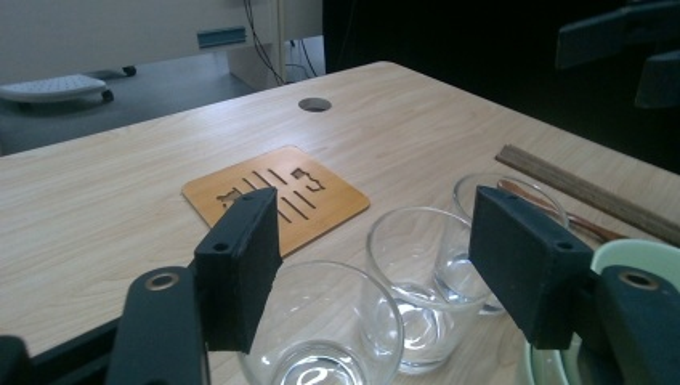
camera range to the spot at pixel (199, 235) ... 11.9 inches
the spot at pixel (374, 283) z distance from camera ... 6.8 inches
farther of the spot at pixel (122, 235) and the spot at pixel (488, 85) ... The spot at pixel (488, 85)
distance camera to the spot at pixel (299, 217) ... 12.7 inches
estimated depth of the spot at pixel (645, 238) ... 13.3 inches
